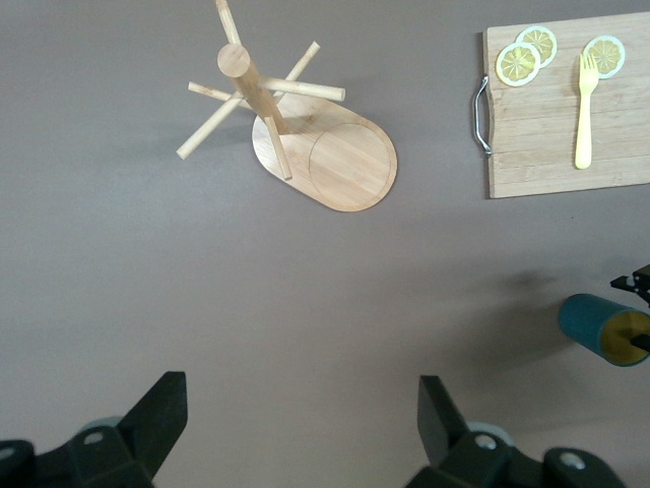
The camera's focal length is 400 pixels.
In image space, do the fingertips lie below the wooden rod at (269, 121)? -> yes
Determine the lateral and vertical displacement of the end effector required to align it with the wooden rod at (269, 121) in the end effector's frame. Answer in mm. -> 56 mm to the left / 179 mm up
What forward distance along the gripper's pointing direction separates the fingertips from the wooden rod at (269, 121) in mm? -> 292 mm
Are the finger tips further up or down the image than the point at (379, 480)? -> up
